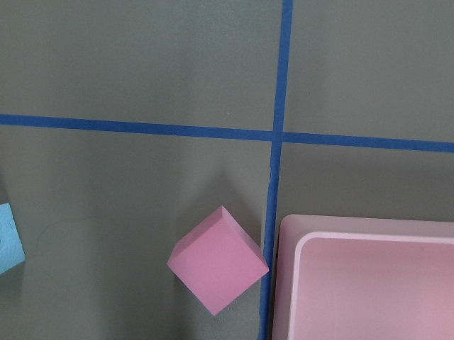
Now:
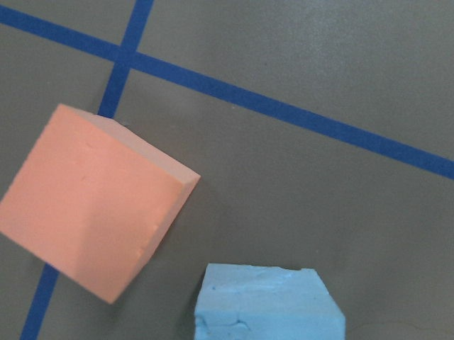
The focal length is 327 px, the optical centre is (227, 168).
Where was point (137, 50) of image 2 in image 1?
out of view
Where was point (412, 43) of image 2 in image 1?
[21, 57]
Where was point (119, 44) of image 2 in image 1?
out of view
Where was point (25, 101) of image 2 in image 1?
out of view
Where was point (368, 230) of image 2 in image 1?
[33, 171]
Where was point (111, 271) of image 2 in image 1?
out of view
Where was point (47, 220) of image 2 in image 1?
out of view
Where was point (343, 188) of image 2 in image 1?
[11, 151]
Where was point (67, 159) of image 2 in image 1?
out of view
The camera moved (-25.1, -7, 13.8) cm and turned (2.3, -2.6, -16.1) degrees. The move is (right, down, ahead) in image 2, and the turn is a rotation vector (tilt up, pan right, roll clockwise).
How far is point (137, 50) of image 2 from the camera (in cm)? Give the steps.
Match in image 1: out of view, so can't triangulate
Estimated depth: about 19.1 cm
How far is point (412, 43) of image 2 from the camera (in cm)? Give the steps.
Match in image 1: (21, 57)
Lens distortion: small
Without the rotation = (21, 57) rotated by (-2.3, 2.6, 16.1) degrees = (79, 25)
Parallax in x = 79 - 412 = -333 px
Pixels from centre = 79 - 227 = -148 px
Depth = (focal length * move right - pixels from centre * move ahead) / parallax = (327 * (-25.1) - (-148) * 13.8) / (-333) = (-8207.7 - (-2042.4)) / (-333) = -6165.3 / (-333) = 18.5 cm
